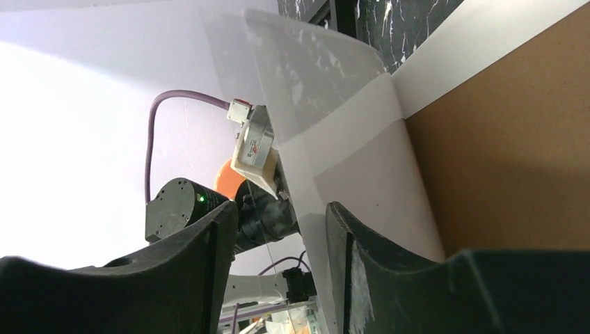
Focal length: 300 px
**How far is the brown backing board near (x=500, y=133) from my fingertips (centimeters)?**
15.1 cm.

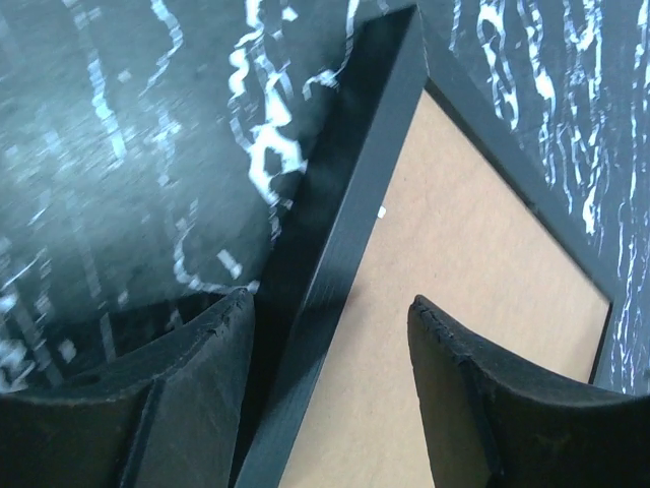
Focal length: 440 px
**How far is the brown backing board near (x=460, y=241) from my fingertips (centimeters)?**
9.9 cm.

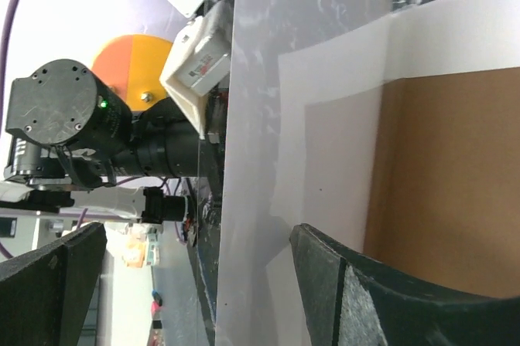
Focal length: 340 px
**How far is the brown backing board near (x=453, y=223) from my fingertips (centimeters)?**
15.9 cm.

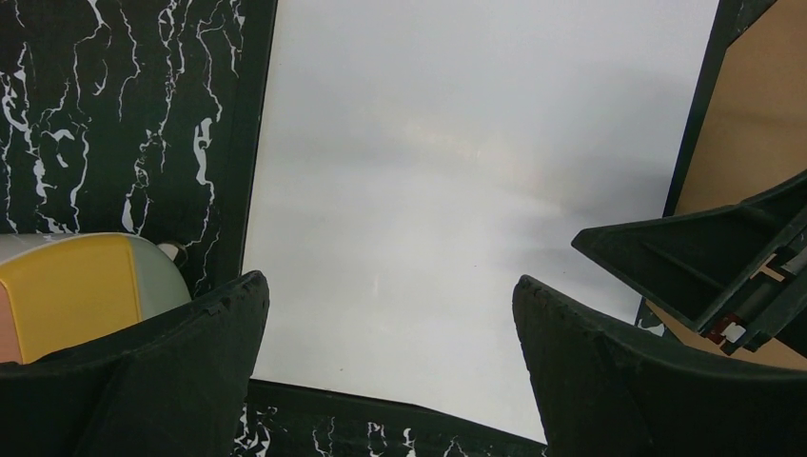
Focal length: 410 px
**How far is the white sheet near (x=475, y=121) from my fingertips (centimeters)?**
20.1 cm.

